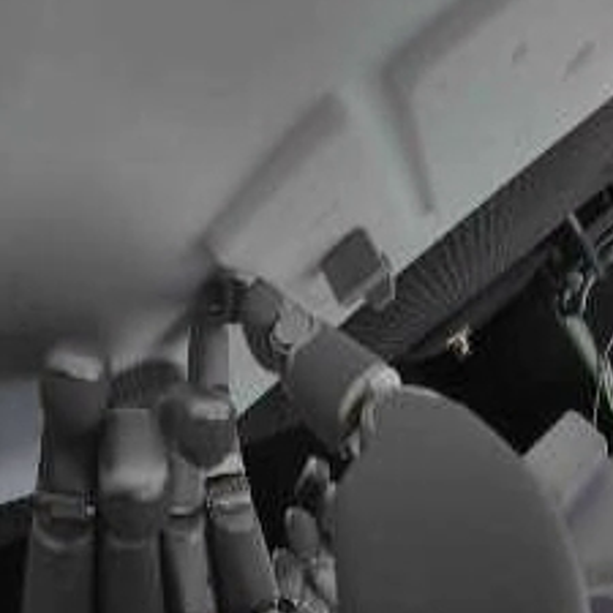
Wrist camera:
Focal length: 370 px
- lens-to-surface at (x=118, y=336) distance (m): 0.114
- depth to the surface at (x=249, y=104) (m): 0.080
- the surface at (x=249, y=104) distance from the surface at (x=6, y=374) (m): 0.092
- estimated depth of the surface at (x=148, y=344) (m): 0.130
